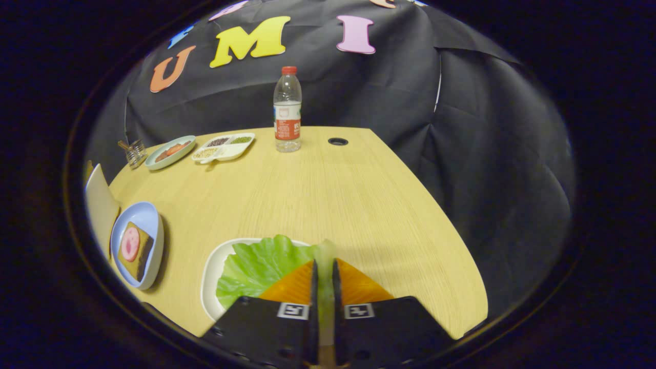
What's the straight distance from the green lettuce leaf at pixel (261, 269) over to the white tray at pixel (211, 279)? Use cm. 7 centimetres
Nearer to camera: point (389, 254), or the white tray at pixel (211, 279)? the white tray at pixel (211, 279)
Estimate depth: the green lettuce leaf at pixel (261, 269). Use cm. 14 centimetres
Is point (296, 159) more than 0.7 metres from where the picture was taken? no
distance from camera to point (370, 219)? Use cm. 24 centimetres
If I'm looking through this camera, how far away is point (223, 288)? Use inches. 4 inches
